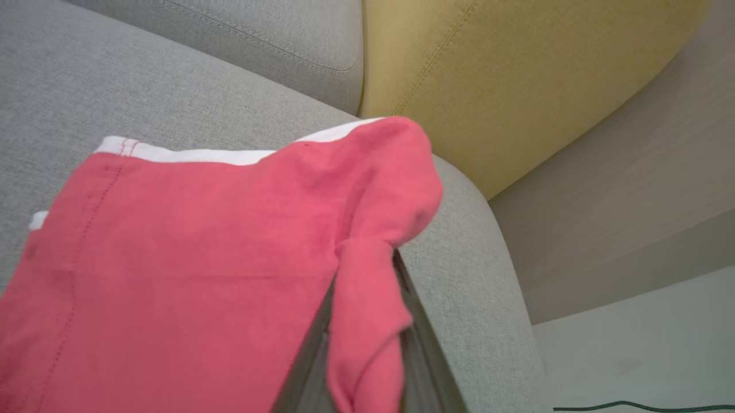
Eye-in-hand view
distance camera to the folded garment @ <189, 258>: 13.6 cm
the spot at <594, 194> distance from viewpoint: 41.1 cm
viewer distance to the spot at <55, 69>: 17.0 cm
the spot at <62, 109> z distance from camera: 15.7 cm
